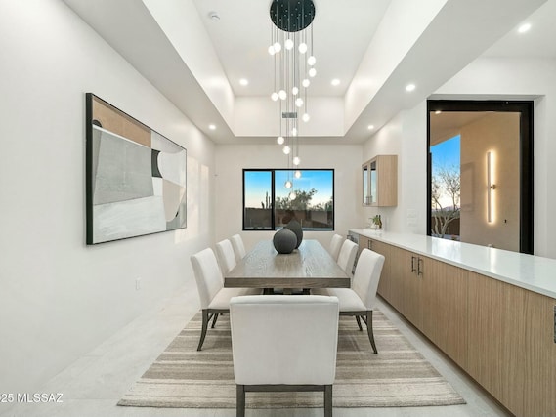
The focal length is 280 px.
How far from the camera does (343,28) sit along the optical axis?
3.34m

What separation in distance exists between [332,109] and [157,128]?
3.32 metres

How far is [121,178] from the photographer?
268cm

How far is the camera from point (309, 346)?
1.41 m

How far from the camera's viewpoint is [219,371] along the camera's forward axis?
2.06 m

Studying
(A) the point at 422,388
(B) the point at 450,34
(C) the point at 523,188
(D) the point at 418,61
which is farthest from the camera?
(C) the point at 523,188

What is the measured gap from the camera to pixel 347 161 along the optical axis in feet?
20.4

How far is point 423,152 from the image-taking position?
395 centimetres

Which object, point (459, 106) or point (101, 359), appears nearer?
point (101, 359)

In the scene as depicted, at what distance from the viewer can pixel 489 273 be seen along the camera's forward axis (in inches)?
63.6

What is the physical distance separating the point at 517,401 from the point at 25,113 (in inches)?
127

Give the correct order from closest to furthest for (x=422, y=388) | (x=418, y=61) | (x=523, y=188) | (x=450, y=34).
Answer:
(x=422, y=388) < (x=450, y=34) < (x=418, y=61) < (x=523, y=188)

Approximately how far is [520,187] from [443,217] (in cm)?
135

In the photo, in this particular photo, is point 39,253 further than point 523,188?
No

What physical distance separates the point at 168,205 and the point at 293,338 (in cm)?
288

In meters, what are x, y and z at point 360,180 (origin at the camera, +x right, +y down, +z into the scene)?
(1.78, -0.61, 6.04)

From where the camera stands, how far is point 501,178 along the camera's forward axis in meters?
4.52

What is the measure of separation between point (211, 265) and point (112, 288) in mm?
929

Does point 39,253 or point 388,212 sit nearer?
point 39,253

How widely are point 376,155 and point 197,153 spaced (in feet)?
10.2

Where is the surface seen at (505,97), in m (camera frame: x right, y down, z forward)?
(3.16, -1.55, 3.78)

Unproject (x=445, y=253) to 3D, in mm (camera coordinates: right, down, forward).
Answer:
(1404, 377, 2311)

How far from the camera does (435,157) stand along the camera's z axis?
5346mm
